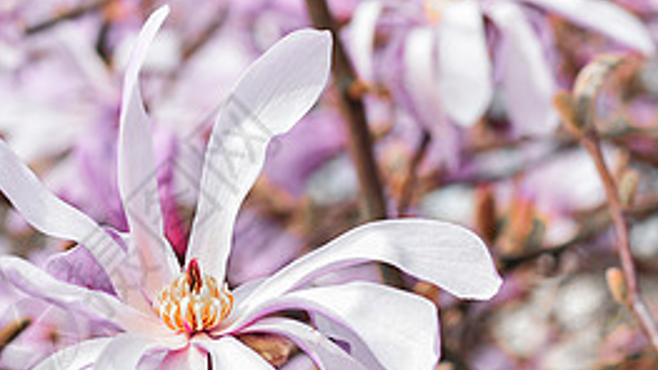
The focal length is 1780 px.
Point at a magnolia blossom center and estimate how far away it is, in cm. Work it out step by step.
Pixel: (193, 301)
Edge pixels: (158, 308), (231, 293)
Size in pixels = sqrt((231 - 158)**2 + (308 - 293)**2) = 75 px
Physical size ~ 1.5 cm
Depth = focal length * physical size / size in pixels = 1780 * 1.5 / 75 = 35.6 cm
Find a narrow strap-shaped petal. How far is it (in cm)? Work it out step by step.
Pixel: (143, 173)
Edge pixels: (151, 16), (151, 296)
Size in pixels = 296 - 16 = 280 px
Physical size ~ 5.9 cm
Depth = focal length * physical size / size in pixels = 1780 * 5.9 / 280 = 37.5 cm
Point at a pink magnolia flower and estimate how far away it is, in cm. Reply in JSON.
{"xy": [213, 326], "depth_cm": 36.5}
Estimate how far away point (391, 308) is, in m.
0.333
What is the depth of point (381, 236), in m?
0.345
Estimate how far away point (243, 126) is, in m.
0.372
